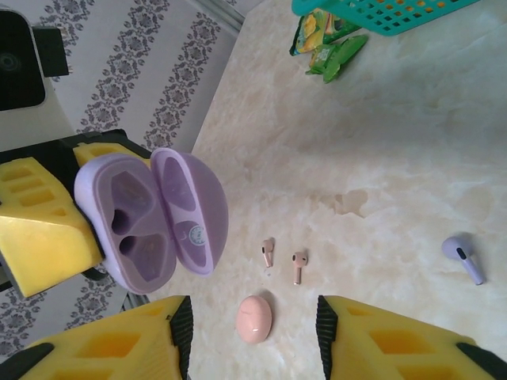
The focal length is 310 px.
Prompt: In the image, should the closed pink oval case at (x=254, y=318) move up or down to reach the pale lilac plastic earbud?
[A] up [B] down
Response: A

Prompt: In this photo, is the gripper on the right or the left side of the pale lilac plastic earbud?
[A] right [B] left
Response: B

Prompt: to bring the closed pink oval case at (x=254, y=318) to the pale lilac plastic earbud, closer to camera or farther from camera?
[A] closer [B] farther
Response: A

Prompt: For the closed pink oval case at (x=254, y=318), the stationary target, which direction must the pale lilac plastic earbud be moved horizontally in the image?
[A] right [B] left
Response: B

